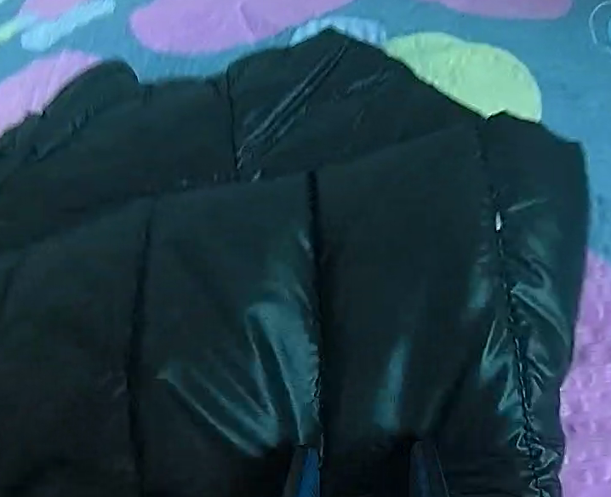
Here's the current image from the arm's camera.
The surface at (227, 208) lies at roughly 14.9 centimeters from the camera.
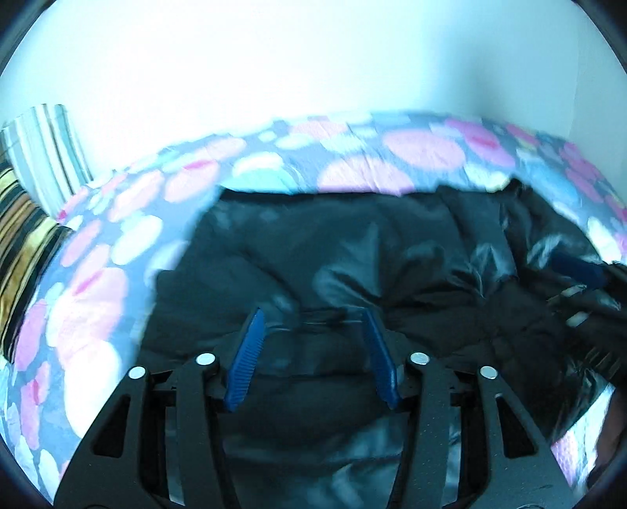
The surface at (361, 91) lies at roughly 50.8 centimeters from the camera.
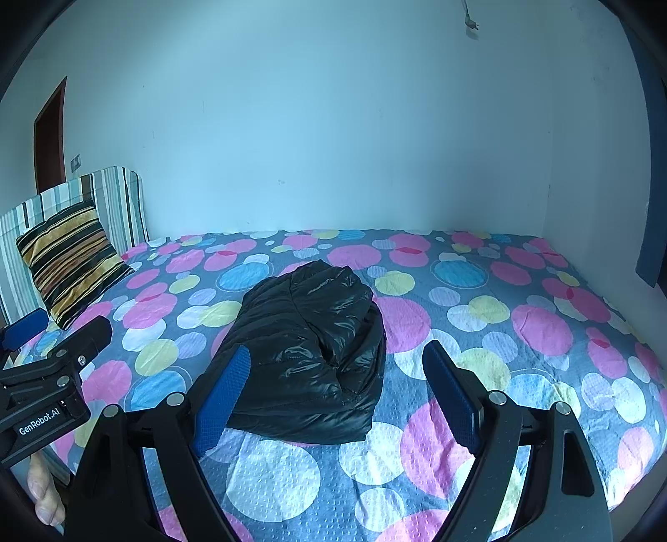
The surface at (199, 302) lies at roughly 57.6 centimeters from the camera.
